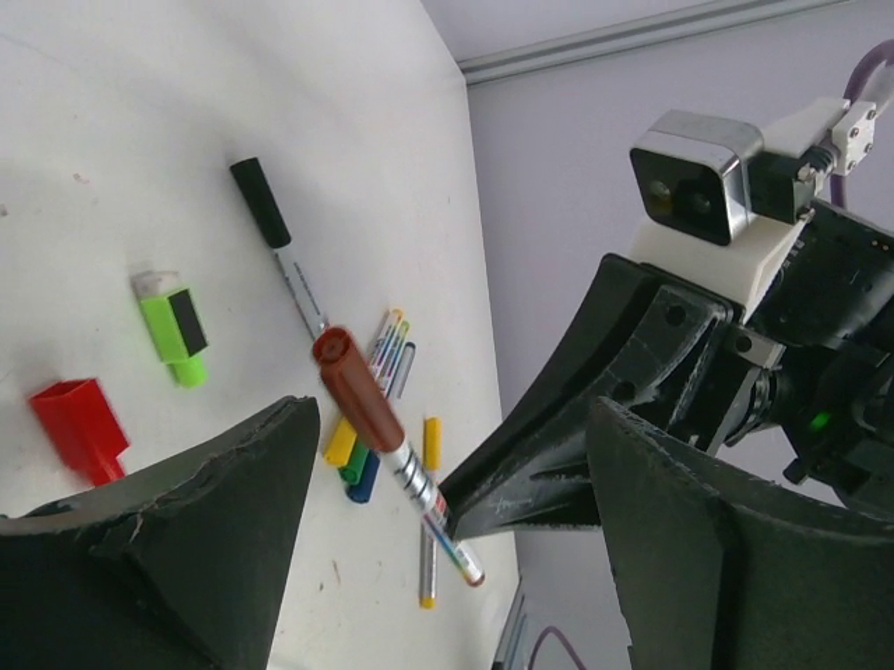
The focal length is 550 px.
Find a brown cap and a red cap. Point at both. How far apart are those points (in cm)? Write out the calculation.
Brown cap: at (345, 376), depth ≈ 13.3 cm
Red cap: at (73, 411), depth ≈ 14.3 cm
Gap in the image plane ≈ 7.5 cm
Depth gap = 14.3 - 13.3 = 1.0 cm
Distance = √(gap in the image plane² + depth gap²) = √(7.5² + 1.0²) = 7.6 cm
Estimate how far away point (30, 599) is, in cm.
5.4
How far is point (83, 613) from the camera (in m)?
0.059
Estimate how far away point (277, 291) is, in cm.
26.1
